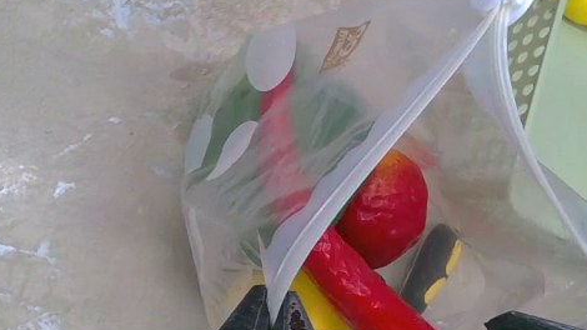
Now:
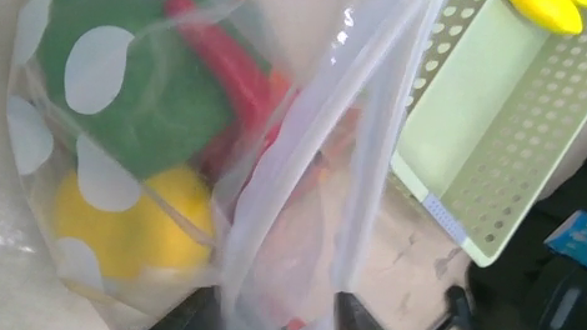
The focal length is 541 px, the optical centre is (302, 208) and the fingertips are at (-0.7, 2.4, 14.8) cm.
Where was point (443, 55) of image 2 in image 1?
[530, 96]
